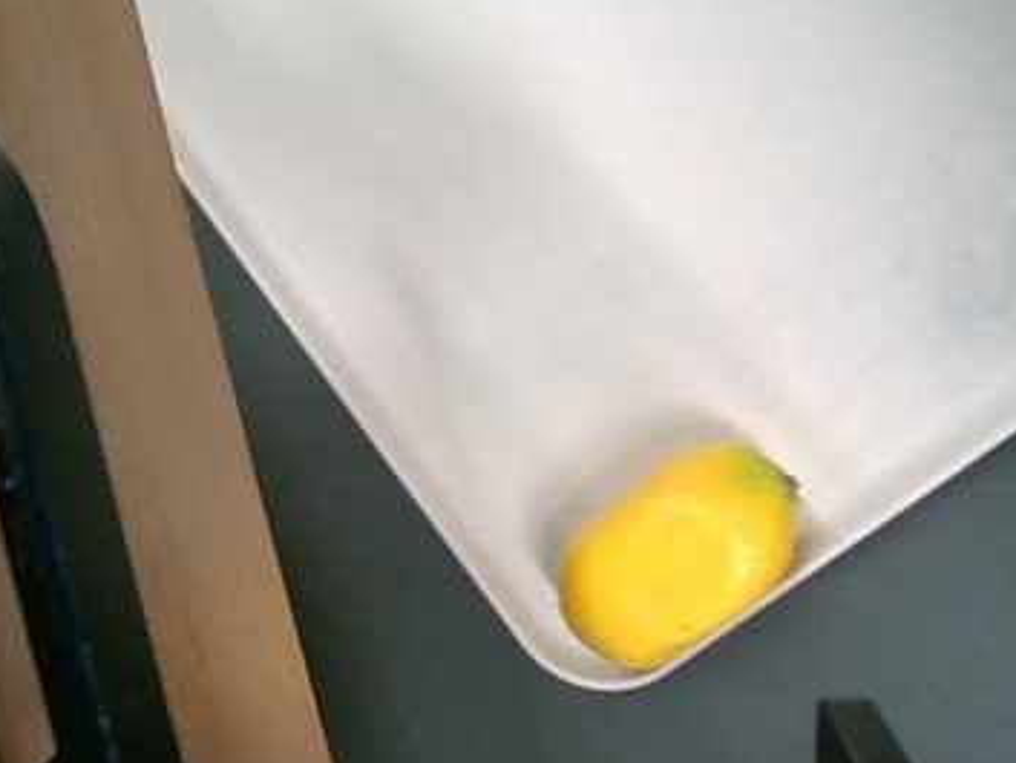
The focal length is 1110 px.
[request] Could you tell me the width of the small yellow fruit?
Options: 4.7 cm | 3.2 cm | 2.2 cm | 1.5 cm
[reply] 4.7 cm
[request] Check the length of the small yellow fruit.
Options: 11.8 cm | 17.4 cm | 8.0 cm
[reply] 8.0 cm
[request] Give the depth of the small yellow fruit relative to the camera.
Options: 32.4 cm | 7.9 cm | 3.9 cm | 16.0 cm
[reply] 32.4 cm
